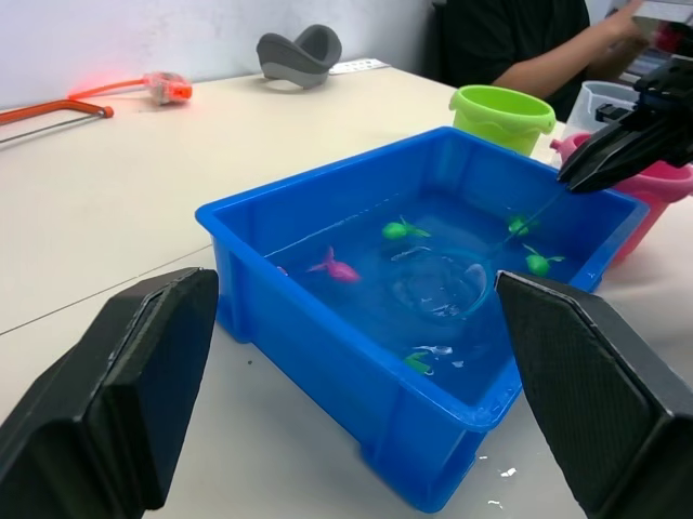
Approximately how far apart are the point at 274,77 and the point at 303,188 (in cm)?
57.4

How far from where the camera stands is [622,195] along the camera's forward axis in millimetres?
340

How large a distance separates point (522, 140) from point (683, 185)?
0.167 meters

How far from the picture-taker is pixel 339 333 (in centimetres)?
19.3

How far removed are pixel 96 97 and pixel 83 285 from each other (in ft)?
1.328

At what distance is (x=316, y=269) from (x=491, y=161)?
0.216m

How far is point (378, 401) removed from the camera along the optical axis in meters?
0.201

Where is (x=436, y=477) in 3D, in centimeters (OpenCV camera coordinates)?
(4.3, 10.2, 19.4)

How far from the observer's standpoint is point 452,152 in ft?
1.418

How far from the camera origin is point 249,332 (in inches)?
10.78

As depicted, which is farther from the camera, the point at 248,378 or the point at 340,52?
the point at 340,52

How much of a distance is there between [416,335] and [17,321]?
266 millimetres

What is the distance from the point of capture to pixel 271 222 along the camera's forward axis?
0.293 m

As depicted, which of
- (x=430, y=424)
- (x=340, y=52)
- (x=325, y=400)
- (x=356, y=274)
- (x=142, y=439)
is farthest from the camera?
(x=340, y=52)

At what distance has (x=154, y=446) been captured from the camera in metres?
0.064

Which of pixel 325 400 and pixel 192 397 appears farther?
pixel 325 400

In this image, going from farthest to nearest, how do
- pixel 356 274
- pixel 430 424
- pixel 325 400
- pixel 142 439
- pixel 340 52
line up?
1. pixel 340 52
2. pixel 356 274
3. pixel 325 400
4. pixel 430 424
5. pixel 142 439

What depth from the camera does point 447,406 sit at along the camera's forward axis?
16.8 cm

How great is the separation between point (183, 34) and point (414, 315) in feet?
1.984

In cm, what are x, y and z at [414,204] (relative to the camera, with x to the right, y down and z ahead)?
(7.0, -5.1, 42.6)

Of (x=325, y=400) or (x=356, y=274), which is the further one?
(x=356, y=274)

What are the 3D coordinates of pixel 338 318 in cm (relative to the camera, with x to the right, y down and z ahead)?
(-0.2, 2.9, 20.1)

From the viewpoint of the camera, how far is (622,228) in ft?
0.957
